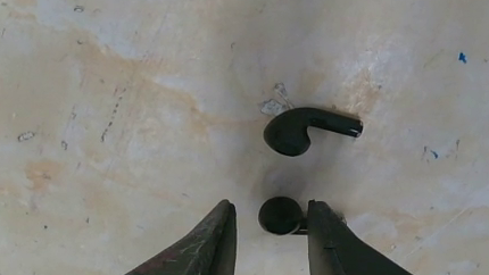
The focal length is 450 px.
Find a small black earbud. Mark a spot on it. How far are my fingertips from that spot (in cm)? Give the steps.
Where the fingertips would meet: pixel (274, 208), depth ≈ 14.9 cm
Small black earbud: pixel (281, 217), depth ≈ 15.8 cm
Ahead = object depth − fingertip depth = 15.8 − 14.9 = 0.9 cm
Right of the fingertips ≈ 0.2 cm
Down from the fingertips ≈ 0.5 cm
Distance = √(ahead² + right² + down²) = √(0.9² + 0.2² + 0.5²) = 1.0 cm
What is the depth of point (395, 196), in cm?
16.3
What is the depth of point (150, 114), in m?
0.150
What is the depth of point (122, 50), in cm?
14.1
